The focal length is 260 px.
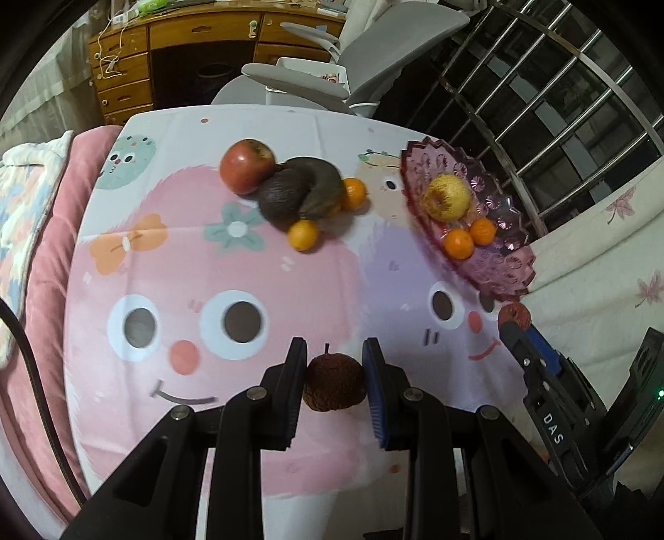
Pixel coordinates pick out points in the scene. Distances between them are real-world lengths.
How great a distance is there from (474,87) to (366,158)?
52.8 cm

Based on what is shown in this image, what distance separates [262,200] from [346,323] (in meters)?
0.15

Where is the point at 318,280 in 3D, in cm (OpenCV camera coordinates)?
(-1.4, -0.2, 27.7)

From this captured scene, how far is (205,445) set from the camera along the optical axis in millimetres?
65

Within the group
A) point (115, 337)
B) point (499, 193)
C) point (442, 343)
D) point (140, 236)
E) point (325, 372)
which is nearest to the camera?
point (325, 372)

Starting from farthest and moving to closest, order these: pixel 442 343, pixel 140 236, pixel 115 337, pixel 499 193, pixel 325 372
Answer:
pixel 499 193
pixel 442 343
pixel 140 236
pixel 115 337
pixel 325 372

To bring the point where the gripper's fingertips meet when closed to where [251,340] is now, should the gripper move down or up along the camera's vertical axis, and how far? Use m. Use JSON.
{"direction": "down", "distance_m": 0.022}

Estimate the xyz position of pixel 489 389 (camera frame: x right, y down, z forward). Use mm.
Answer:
(228, 156, 295)

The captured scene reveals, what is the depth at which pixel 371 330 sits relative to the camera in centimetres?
27.5

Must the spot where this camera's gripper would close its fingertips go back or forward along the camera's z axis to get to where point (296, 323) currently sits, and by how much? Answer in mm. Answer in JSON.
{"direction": "forward", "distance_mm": 123}

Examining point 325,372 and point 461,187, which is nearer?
point 325,372

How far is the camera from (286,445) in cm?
6.6

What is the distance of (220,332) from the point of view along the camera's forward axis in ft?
0.75

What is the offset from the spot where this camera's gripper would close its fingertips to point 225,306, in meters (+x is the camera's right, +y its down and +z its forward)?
(-0.104, -0.010, 0.107)

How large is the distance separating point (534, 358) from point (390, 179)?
32.3 cm

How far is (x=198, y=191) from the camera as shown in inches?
10.64

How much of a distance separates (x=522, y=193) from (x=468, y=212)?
21.5cm

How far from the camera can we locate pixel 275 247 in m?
0.28

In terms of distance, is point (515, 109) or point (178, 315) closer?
point (178, 315)

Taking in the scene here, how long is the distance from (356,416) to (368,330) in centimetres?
9.5

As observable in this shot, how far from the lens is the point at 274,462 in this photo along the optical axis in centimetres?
19.8

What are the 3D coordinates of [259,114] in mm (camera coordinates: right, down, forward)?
(-119, -277, 346)

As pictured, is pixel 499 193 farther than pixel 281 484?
Yes

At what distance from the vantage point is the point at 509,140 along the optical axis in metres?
0.45

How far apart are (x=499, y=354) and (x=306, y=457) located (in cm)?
31.1

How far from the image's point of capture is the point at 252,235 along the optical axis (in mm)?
272

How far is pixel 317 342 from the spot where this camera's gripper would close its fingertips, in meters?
0.13
